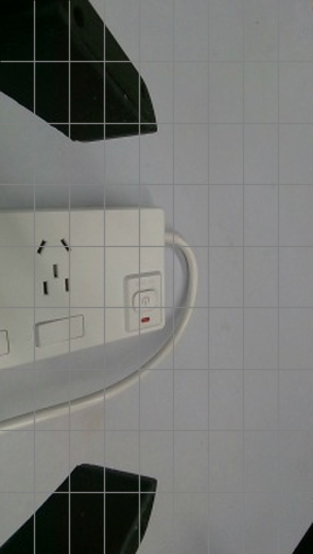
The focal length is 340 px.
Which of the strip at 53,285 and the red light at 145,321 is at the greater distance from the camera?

The red light.

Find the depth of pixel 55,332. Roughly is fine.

8 inches.

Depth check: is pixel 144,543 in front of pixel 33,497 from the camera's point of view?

No.

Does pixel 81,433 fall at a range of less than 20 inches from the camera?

Yes.

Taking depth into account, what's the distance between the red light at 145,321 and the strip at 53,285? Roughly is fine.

3 inches.

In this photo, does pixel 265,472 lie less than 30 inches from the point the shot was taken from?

Yes.

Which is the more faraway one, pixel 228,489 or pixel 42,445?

Pixel 228,489.

